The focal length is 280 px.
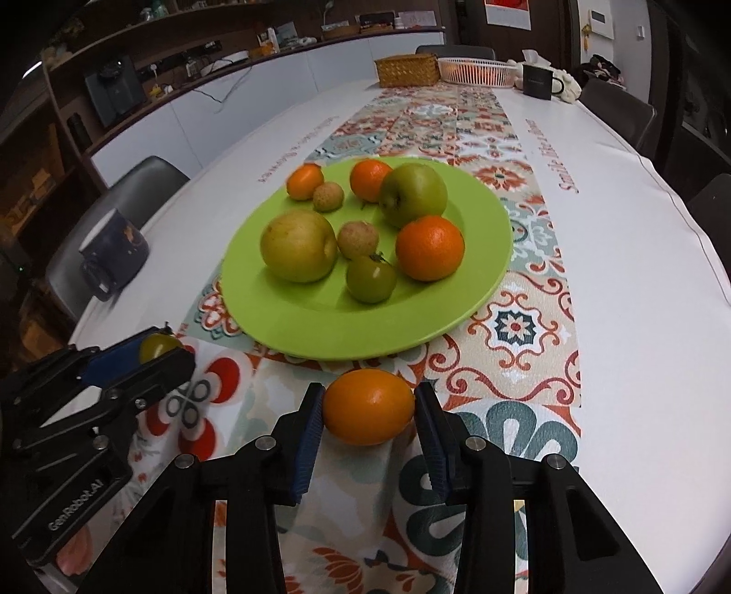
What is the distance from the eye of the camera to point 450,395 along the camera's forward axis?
0.14 metres

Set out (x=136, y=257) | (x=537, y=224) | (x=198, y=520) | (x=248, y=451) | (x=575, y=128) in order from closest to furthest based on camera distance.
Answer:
(x=198, y=520)
(x=248, y=451)
(x=537, y=224)
(x=136, y=257)
(x=575, y=128)

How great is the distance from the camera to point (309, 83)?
1.35m

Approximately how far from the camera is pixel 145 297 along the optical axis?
24.3 centimetres

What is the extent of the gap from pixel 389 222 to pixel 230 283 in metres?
0.12

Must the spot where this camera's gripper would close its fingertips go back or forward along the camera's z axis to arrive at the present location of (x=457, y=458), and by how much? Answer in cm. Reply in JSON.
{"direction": "back", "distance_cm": 5.8}

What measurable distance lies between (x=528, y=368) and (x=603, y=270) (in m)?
0.12

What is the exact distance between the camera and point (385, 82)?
606mm

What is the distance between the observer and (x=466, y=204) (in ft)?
0.65

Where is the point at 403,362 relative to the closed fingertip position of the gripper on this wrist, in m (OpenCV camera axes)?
(0.017, -0.011, 0.023)

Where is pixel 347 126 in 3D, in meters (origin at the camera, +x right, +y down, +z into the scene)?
(-0.039, -0.326, 0.409)

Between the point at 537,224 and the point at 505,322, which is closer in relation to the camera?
the point at 505,322

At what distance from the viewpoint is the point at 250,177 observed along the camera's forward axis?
351 mm

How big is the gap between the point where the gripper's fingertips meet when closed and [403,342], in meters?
0.03

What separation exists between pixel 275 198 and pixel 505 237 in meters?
0.21

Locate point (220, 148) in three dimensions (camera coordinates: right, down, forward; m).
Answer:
(-0.658, -0.731, 0.955)

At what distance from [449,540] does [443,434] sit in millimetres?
69

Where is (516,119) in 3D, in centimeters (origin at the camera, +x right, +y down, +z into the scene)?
(26.2, -34.8, 36.2)

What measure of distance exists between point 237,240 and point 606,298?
0.30 meters

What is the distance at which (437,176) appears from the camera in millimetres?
175

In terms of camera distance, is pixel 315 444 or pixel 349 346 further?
pixel 349 346

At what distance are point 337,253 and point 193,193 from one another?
381 millimetres

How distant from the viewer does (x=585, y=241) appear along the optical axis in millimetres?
180

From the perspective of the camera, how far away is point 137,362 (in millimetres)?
115

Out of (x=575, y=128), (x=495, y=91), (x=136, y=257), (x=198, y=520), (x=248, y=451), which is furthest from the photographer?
(x=495, y=91)

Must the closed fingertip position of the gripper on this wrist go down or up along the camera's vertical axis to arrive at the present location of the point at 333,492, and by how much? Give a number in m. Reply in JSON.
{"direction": "down", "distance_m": 0.051}

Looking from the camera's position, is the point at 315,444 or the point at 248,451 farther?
the point at 315,444
